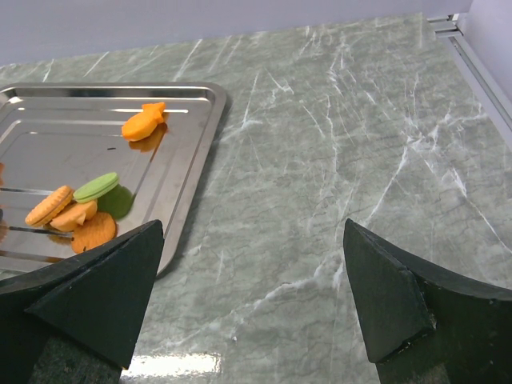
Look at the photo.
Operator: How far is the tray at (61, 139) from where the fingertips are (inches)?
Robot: approx. 13.4in
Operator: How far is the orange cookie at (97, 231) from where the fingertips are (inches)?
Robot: approx. 7.8in
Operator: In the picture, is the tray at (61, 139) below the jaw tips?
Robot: no
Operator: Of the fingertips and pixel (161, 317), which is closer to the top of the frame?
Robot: the fingertips
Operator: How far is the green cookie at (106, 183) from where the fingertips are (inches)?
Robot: approx. 8.0in
